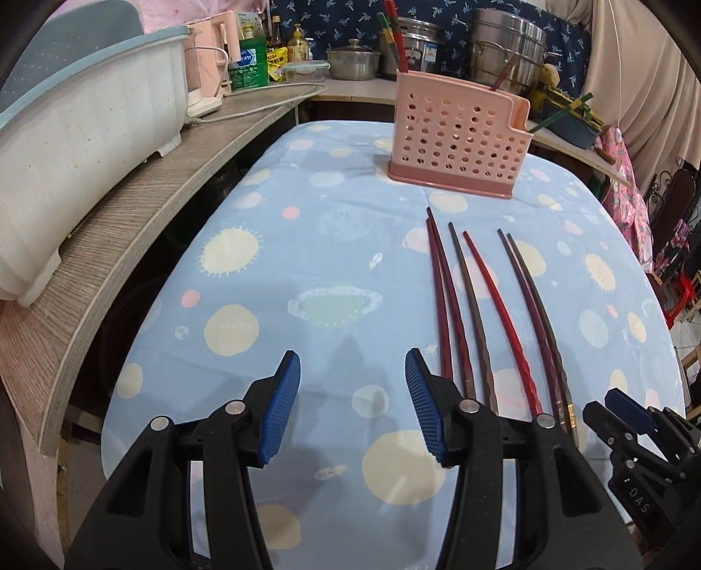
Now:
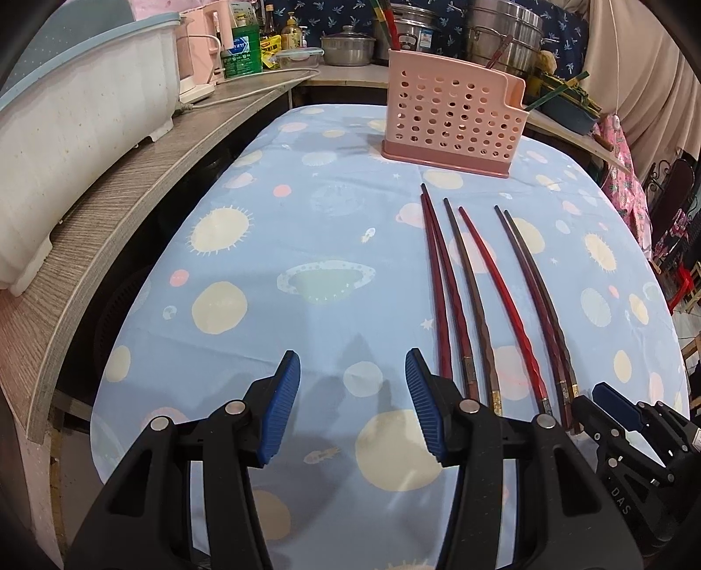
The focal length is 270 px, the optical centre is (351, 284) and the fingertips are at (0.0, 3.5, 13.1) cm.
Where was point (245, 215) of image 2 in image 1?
[254, 237]
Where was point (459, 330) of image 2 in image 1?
[461, 354]
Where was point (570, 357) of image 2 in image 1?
[567, 378]
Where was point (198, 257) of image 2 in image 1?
[208, 278]
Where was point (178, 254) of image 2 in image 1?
[189, 275]
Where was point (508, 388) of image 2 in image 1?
[506, 409]
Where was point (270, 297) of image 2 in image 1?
[281, 321]
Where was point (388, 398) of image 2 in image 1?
[394, 419]
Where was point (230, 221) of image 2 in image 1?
[240, 242]
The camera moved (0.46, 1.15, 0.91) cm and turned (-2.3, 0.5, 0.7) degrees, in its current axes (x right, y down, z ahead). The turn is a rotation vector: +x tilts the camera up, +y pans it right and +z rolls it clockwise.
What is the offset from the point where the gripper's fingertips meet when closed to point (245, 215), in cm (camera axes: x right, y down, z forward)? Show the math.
Match in image 1: (254, 237)
Lens distortion: too large to triangulate
Depth by eye ≈ 25.0 cm
Right of the camera ≈ -10.7 cm
Down from the camera ≈ -6.9 cm
Offset = (right, down, depth) - fingertips = (-10.7, -6.9, 25.0) - (0.0, 3.5, 13.1) = (-10.7, -10.4, 11.9) cm
Would closing now pinch that exact spot? no
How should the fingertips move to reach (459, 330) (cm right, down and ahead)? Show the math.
Match in image 1: (461, 354)
Lens distortion: too large to triangulate
Depth by eye ≈ 17.9 cm
Right of the camera ≈ 7.7 cm
Down from the camera ≈ 3.2 cm
Offset = (right, down, depth) - fingertips = (7.7, 3.2, 17.9) - (0.0, 3.5, 13.1) = (7.7, -0.3, 4.8) cm
Would closing now pinch that exact spot? no
